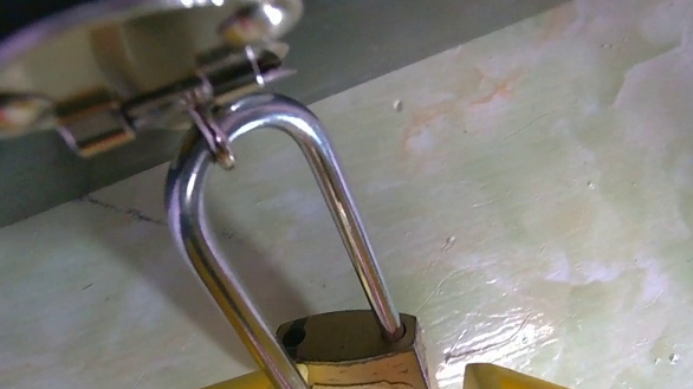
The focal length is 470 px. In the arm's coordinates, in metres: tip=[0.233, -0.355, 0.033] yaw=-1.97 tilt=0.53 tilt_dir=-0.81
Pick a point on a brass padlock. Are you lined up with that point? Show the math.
Brass padlock: pixel (355, 375)
Going straight down, the gripper lands at: (383, 356)
Error right in the image ≈ -0.007 m
Error up in the image ≈ -0.002 m
Image right, in the arm's axes = (cos(yaw), sin(yaw)) = (cos(-1.97), sin(-1.97)) = (-0.389, -0.921)
Image up, in the arm's axes = (-sin(yaw), cos(yaw)) = (0.921, -0.389)
Move = error right × image right + error up × image up = -0.007 × (-0.389, -0.921) + (-0.002) × (0.921, -0.389) = (0.001, 0.007) m
New position = tip + move = (0.233, -0.355) + (0.001, 0.007) = (0.234, -0.348) m
Length of the move = √(0.001² + 0.007²) = 0.007 m
Lined up (within 0.02 m)? 0.007 < 0.02, so yes
